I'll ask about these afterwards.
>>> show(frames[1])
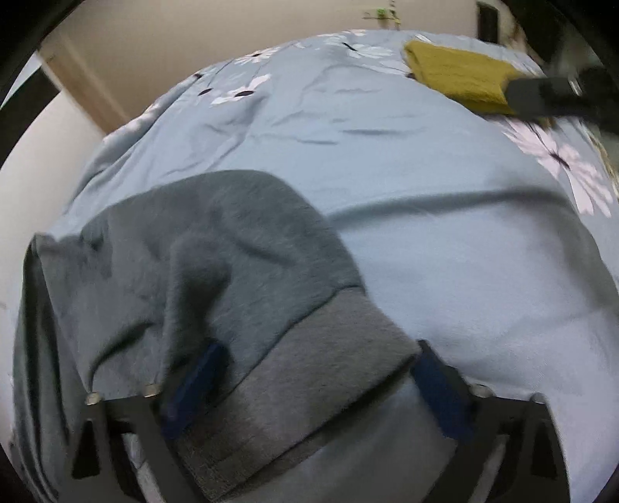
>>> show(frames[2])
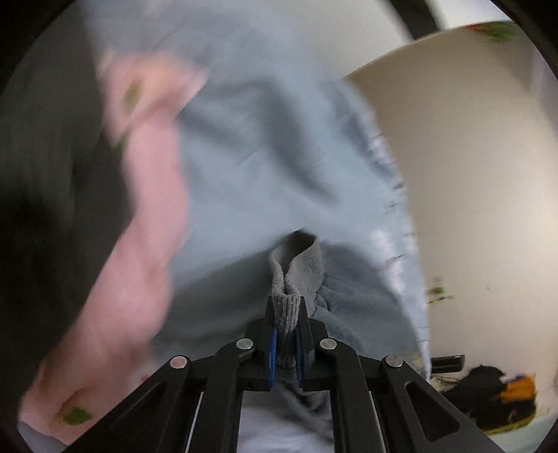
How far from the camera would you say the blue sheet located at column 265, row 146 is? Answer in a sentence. In this image, the depth of the blue sheet located at column 265, row 146 is roughly 29.5 cm.
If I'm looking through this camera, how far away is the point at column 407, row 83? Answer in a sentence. The distance from the camera to the point at column 407, row 83 is 150.2 cm.
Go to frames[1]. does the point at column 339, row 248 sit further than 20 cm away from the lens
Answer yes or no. No
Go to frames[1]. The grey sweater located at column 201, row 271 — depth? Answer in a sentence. Along the camera's viewing axis, the grey sweater located at column 201, row 271 is 11.3 cm out.
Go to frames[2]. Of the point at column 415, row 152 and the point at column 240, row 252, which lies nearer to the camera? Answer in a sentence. Between the point at column 415, row 152 and the point at column 240, row 252, the one more in the foreground is the point at column 240, row 252.
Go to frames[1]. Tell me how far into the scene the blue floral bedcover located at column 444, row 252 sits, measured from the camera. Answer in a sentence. The camera is separated from the blue floral bedcover located at column 444, row 252 by 12.9 cm.
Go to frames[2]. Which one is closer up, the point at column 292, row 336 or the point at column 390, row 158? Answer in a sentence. Checking the point at column 292, row 336 against the point at column 390, row 158, the one with less depth is the point at column 292, row 336.
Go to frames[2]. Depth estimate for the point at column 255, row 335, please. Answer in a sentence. The camera's distance to the point at column 255, row 335 comes out to 8.4 cm.
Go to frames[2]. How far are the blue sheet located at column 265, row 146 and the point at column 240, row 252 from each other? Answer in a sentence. From the blue sheet located at column 265, row 146 to the point at column 240, row 252 it is 16.0 cm.
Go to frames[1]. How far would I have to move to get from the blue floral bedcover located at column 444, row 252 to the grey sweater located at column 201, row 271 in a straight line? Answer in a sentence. In the real scene, the blue floral bedcover located at column 444, row 252 and the grey sweater located at column 201, row 271 are separated by 13.8 cm, point to point.
